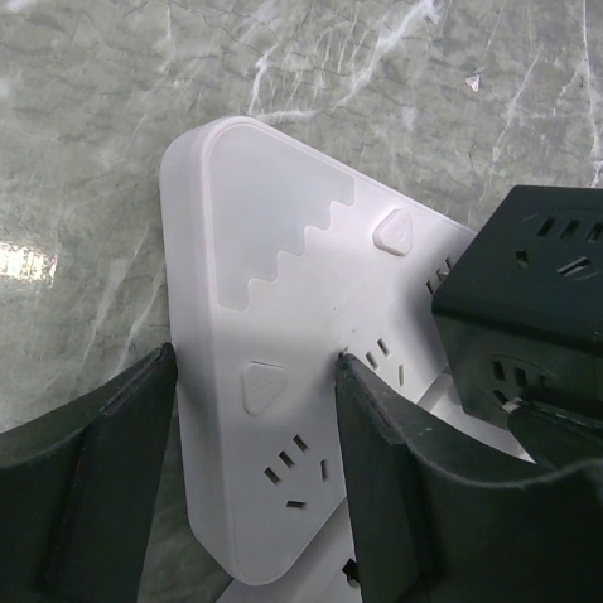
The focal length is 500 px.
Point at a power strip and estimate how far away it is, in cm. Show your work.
Position in the image: (299, 261)
Edges: (186, 489), (351, 169)
Span in the image = sqrt((351 - 186)^2 + (489 - 169)^2) = 360 px
Actual span: about 10.8 cm
Distance from the camera = focal length * actual span / span in the image = 500 * 10.8 / 360 = 15.0 cm
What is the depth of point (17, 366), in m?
0.149
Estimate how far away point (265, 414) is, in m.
0.140
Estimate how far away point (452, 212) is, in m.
0.224
